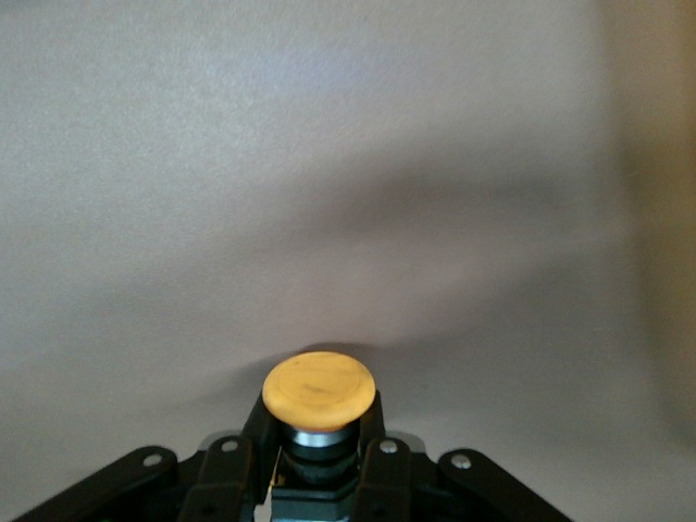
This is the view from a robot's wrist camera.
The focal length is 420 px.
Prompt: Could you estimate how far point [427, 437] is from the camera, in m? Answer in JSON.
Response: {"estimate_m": 0.182}

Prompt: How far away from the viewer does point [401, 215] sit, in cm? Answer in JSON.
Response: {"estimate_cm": 15.6}

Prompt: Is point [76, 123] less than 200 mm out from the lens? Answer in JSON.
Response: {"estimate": true}

